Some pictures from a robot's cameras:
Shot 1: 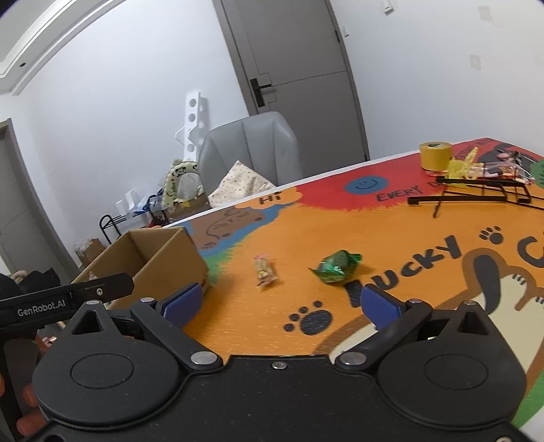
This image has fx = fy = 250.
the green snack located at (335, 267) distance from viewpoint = 280 millimeters.
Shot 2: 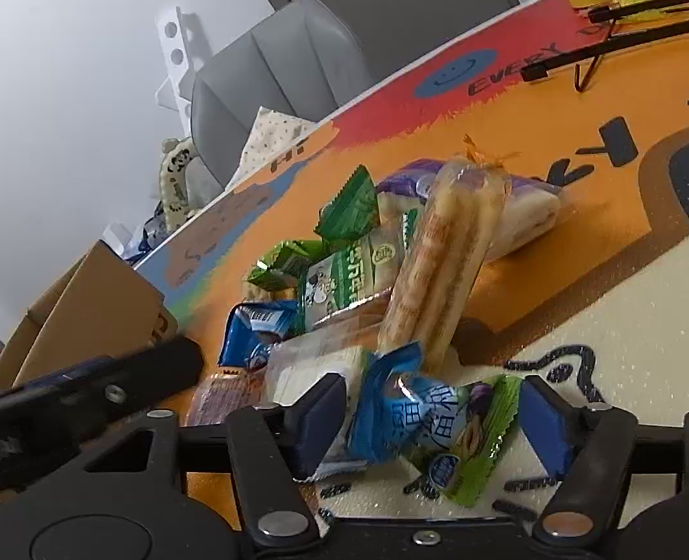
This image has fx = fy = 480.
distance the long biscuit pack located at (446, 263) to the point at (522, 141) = 159 millimeters.
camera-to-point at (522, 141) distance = 283 millimeters.
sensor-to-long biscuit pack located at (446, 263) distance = 169 millimeters.
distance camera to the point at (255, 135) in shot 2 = 1089 millimeters.
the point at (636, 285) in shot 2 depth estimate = 162 millimeters.
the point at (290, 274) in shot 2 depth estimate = 286 millimeters.
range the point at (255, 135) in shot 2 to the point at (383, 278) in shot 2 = 946 millimeters.
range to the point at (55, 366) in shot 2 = 264 millimeters.
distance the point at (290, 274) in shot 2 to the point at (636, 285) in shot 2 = 189 millimeters.
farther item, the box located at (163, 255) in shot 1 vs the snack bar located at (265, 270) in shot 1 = The snack bar.
